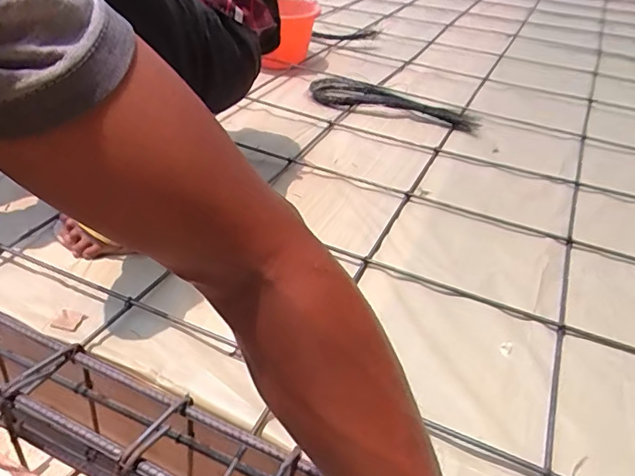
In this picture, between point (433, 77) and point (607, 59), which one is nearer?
point (433, 77)

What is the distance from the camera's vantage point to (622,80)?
1528 millimetres

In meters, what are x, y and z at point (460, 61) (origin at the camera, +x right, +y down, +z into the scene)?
(0.459, -0.567, 1.580)

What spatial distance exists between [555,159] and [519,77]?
44.0cm

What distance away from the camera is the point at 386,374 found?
0.865 feet

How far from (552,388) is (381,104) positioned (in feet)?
2.511

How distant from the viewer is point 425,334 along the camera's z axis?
65.4 centimetres

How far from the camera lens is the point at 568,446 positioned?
21.34 inches

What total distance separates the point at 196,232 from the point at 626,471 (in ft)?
1.809

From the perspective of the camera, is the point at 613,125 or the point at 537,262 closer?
the point at 537,262

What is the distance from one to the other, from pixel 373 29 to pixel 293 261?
4.849ft

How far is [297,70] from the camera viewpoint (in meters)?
1.255

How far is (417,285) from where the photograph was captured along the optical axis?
72.1 cm

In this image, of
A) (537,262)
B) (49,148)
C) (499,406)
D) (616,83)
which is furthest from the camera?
(616,83)

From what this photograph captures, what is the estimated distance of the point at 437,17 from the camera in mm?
1917

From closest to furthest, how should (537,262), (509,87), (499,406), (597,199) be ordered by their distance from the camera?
(499,406), (537,262), (597,199), (509,87)

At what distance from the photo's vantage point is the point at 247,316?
261 millimetres

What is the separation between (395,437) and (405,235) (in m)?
0.577

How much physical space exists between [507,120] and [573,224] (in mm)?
405

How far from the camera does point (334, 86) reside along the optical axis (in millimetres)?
1216

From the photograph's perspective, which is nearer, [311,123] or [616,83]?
[311,123]

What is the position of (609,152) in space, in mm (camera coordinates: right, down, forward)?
(632, -186, 1064)

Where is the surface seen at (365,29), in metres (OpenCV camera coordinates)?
(0.152, -0.665, 1.570)
